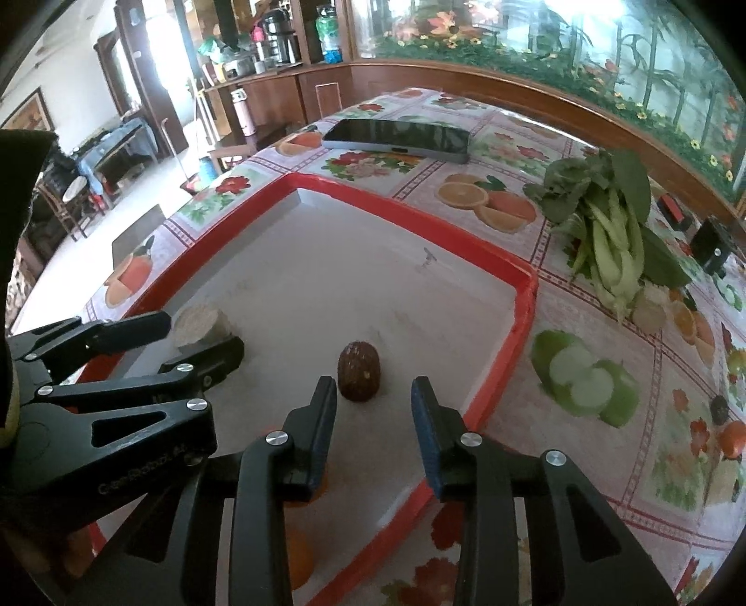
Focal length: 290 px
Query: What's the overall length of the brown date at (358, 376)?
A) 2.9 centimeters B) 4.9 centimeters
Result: A
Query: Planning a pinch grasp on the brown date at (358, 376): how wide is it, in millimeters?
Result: 20 millimeters
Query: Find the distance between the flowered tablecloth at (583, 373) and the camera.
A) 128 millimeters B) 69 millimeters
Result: A
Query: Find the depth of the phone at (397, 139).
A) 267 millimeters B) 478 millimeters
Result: A
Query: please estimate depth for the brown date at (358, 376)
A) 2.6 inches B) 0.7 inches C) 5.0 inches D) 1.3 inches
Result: C
